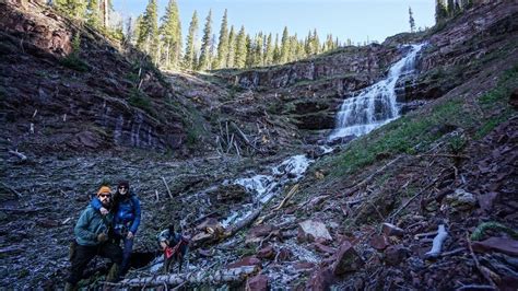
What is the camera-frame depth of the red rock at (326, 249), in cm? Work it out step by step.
Opposite edges: (314, 244), (336, 252)
Physical size parallel to the image plane: about 38.3 cm
Size in the image = sqrt((336 - 314)^2 + (252 - 244)^2) = 23 px
Focal length: about 310 px
Depth = focal length * physical size / size in the image = 310 * 38.3 / 23 = 516.2 cm
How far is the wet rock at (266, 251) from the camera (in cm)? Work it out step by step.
Opposite edges: (257, 253), (275, 253)
Physical size parallel to the image plane: about 30.9 cm
Size in the image = 275 - 257 = 18 px
Depth = focal length * physical size / size in the image = 310 * 30.9 / 18 = 532.2 cm
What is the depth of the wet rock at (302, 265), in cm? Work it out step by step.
Opposite edges: (293, 265), (314, 264)
Physical size parallel to the image plane: about 32.4 cm
Size in the image = sqrt((314 - 293)^2 + (265 - 264)^2) = 21 px
Depth = focal length * physical size / size in the image = 310 * 32.4 / 21 = 478.3 cm
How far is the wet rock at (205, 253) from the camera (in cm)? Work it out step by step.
Opposite edges: (196, 251), (215, 251)
Physical size parallel to the image plane: about 40.0 cm
Size in the image = 215 - 196 = 19 px
Depth = focal length * physical size / size in the image = 310 * 40.0 / 19 = 652.6 cm
